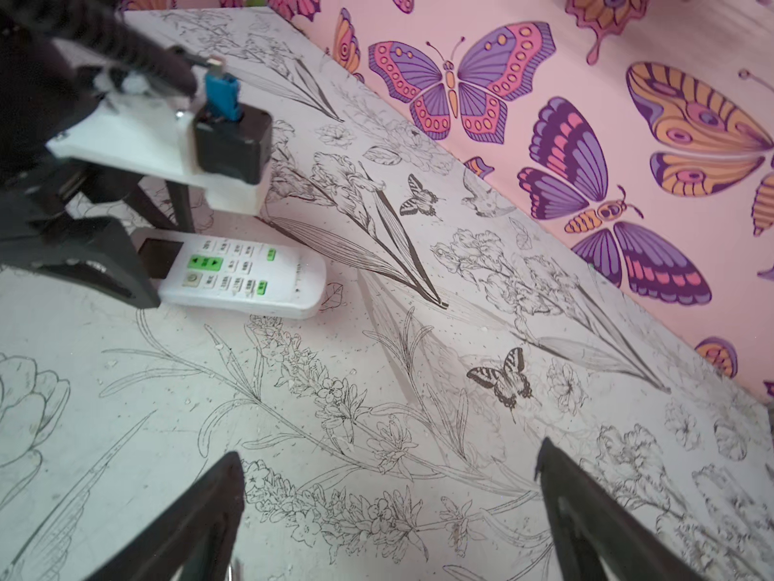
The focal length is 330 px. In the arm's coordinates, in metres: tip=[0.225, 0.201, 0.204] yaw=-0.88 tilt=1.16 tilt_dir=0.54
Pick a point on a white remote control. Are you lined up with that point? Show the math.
White remote control: at (204, 271)
Where the gripper would land if it went straight down: (302, 523)
Offset right in the image: about -0.100 m
Offset up in the image: about 0.133 m
Image right, in the arm's axes = (cos(yaw), sin(yaw)) = (cos(-0.88), sin(-0.88)) = (0.637, -0.771)
Image up, in the arm's axes = (-sin(yaw), cos(yaw)) = (0.771, 0.637)
Move = offset right * image right + offset up * image up = -0.100 * (0.637, -0.771) + 0.133 * (0.771, 0.637) = (0.039, 0.162) m
Goal = tip + move = (0.225, 0.201) + (0.039, 0.162) = (0.264, 0.363) m
Distance to move = sqrt(0.039^2 + 0.162^2) = 0.167 m
Lined up (within 0.02 m)? 0.167 >= 0.02, so no
